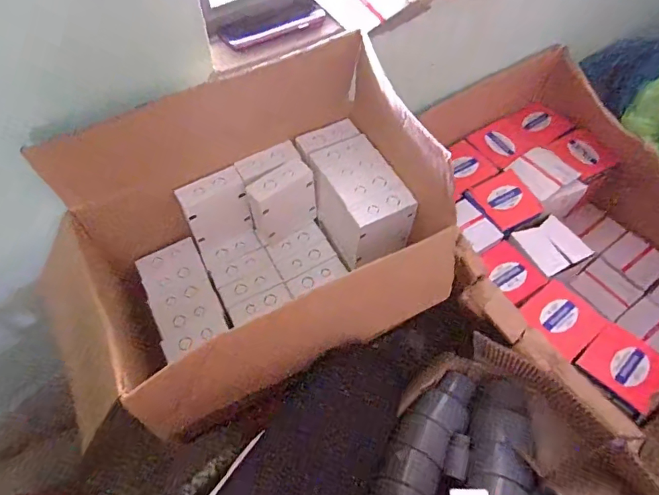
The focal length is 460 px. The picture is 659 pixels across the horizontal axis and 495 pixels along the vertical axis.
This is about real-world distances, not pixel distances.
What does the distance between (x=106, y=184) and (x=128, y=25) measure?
22.9 centimetres

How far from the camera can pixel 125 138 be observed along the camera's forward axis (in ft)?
2.220

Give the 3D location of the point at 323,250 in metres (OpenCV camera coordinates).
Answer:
(-0.011, 0.004, 0.808)

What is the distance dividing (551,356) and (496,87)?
69.1cm

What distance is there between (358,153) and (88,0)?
0.430 metres

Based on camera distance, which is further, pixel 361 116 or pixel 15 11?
pixel 361 116

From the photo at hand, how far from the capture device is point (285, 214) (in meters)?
0.782

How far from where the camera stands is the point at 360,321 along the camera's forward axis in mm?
652

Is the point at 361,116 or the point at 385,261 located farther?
the point at 361,116

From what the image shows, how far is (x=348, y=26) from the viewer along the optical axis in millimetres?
680

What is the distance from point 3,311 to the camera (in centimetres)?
70.5

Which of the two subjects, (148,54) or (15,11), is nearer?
(15,11)

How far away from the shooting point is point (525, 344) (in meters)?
0.726

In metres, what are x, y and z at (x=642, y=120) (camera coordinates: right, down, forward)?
(0.687, -0.280, 1.028)

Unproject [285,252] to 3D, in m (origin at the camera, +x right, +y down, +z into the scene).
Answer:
(-0.077, 0.009, 0.806)

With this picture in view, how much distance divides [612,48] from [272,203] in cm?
109.9

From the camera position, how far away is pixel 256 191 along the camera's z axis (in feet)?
2.370

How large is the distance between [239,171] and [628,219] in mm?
963

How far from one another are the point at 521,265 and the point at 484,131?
0.392 metres

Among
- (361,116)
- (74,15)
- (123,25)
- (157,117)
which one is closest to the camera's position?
(74,15)

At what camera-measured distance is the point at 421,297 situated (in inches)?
26.62

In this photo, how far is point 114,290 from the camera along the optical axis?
30.32 inches

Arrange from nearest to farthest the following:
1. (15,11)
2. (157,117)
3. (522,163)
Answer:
1. (15,11)
2. (157,117)
3. (522,163)
